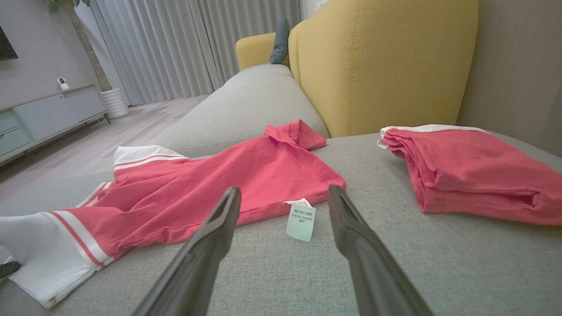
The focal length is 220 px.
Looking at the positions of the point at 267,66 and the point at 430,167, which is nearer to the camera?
the point at 430,167

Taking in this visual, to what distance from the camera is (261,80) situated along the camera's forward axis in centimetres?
135.3

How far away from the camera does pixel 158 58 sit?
3.346 m

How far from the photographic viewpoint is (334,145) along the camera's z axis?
39.3 cm

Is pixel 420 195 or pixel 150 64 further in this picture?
pixel 150 64

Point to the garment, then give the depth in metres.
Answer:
(210, 184), 0.265 metres

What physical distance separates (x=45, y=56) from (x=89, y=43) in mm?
651

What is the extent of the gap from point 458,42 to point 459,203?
1.463 feet

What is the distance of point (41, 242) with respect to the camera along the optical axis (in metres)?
0.218

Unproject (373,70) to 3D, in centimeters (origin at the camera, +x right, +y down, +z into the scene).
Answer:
(20.5, -23.4, 47.5)

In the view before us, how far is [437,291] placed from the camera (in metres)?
0.159

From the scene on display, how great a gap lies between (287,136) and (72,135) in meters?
3.402

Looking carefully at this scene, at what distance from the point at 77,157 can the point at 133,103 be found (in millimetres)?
2342

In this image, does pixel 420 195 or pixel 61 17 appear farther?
pixel 61 17

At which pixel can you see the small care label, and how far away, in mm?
[301, 219], 207 mm

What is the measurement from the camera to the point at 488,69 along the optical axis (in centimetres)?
45.6

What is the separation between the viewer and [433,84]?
19.07 inches

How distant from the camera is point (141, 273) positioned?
0.674 ft

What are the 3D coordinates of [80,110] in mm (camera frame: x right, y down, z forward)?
(-2260, -733, 2345)
